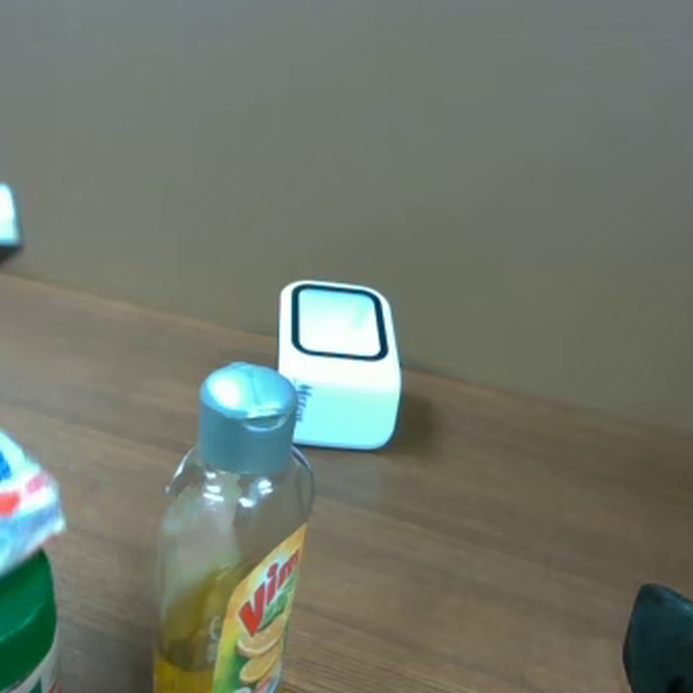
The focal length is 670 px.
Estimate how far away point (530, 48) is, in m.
0.50
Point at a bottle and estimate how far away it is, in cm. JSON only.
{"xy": [243, 483], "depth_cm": 21.0}
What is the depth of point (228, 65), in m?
0.57
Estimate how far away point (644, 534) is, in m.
0.45
